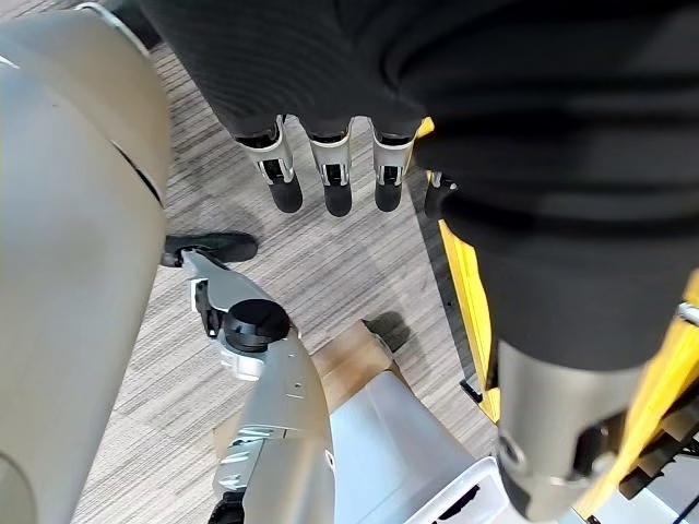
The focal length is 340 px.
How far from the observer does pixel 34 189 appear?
0.471 ft

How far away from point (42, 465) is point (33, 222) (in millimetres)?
94

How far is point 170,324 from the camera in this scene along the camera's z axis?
2.245 ft

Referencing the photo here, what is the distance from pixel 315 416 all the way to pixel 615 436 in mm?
291

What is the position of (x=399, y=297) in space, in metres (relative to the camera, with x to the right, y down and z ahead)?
(0.109, 0.041, 0.885)

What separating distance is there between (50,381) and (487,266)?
0.162 m

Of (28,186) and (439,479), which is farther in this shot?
(439,479)

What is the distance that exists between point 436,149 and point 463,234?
0.054ft

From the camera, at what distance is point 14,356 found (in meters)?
0.120

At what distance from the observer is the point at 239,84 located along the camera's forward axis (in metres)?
0.077

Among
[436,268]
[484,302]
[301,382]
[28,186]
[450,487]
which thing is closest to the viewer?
[28,186]

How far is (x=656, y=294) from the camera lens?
2.07 inches

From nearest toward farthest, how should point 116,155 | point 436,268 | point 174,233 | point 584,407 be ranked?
1. point 584,407
2. point 116,155
3. point 174,233
4. point 436,268

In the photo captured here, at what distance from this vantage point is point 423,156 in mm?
65

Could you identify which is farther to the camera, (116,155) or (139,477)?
(139,477)

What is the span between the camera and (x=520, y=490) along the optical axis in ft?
0.275

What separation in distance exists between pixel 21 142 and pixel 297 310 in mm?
648

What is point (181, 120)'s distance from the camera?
54.9cm

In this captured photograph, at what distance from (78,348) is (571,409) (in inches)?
6.94

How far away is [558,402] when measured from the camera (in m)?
0.068

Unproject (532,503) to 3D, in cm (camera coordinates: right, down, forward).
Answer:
(4.2, 5.4, 8.3)

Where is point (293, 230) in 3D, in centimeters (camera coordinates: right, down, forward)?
(-13.2, -10.5, 70.5)

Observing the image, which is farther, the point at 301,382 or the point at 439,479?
the point at 439,479
